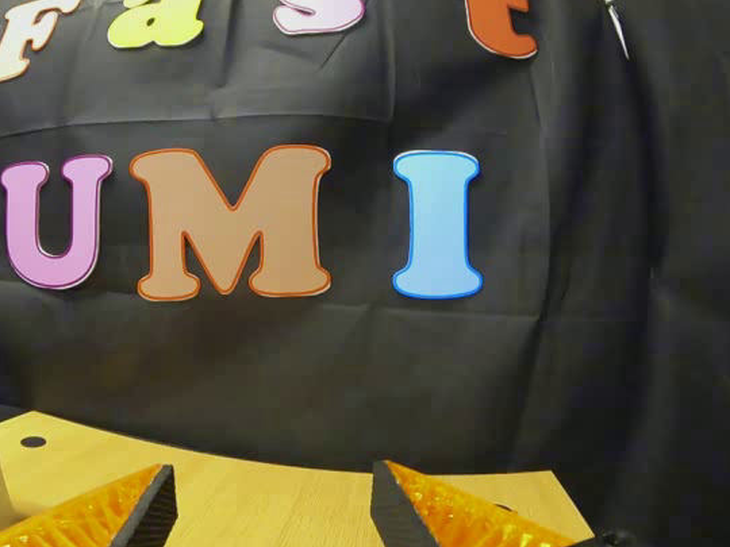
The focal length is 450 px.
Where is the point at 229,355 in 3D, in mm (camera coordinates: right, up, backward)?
(-247, -171, -780)

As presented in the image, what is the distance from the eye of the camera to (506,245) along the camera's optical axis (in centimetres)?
77.4

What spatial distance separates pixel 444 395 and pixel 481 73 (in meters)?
0.69

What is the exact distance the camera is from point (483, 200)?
2.535 feet

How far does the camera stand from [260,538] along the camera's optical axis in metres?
0.48

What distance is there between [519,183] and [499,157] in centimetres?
6.3

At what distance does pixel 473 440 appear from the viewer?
0.79 metres

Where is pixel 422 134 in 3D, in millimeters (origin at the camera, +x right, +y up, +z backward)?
(113, 284, -771)

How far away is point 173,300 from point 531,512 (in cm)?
75.6

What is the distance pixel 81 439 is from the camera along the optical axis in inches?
26.93

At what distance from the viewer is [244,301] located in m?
0.78

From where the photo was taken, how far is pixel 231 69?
778mm

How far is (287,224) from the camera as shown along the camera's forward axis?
30.35 inches

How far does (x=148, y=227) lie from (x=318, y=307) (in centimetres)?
36.3

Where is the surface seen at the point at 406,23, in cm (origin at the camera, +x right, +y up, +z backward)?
(11.1, 55.6, -75.4)

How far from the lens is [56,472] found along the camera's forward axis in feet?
1.75

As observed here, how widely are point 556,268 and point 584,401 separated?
30.6 centimetres

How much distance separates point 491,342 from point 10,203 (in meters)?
1.03
